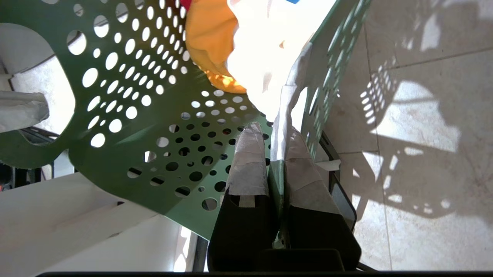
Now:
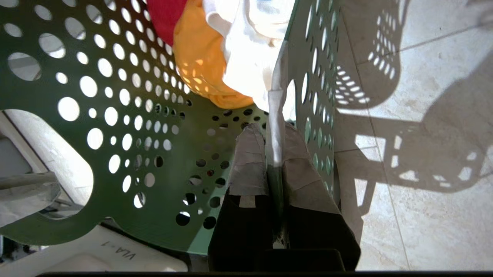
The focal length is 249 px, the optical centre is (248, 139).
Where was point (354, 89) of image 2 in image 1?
[365, 95]
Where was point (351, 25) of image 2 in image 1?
[370, 38]
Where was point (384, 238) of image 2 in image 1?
[372, 249]
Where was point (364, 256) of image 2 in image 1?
hidden
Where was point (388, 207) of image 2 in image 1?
[381, 215]
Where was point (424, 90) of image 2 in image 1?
[425, 102]
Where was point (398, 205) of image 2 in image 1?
[390, 213]
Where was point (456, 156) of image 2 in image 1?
[448, 166]
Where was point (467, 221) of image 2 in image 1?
[453, 234]
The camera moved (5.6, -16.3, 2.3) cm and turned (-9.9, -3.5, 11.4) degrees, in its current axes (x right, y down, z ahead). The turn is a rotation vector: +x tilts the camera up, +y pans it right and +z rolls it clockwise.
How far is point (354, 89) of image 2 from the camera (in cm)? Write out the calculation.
Same point in image 1: (365, 95)
Lens distortion: small
With the camera's turn undone = (365, 95) rotated by (9.9, 3.5, -11.4) degrees = (375, 20)
Parallax in y = 20 − 89 = -69 px
Pixels from centre = 20 − 139 = -119 px
Depth = (focal length × move down − pixels from centre × move ahead) / parallax = (249 × (-16.3) − (-119) × 2.3) / (-69) = (-4058.7 − (-273.7)) / (-69) = -3785 / (-69) = 54.9 cm
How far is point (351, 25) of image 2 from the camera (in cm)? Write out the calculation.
Same point in image 1: (370, 38)
Lens distortion: small
With the camera's turn undone = (370, 38) rotated by (9.9, 3.5, -11.4) degrees = (373, -49)
Parallax in y = -49 − 25 = -74 px
Pixels from centre = -49 − 139 = -188 px
Depth = (focal length × move down − pixels from centre × move ahead) / parallax = (249 × (-16.3) − (-188) × 2.3) / (-74) = (-4058.7 − (-432.4)) / (-74) = -3626.3 / (-74) = 49.0 cm
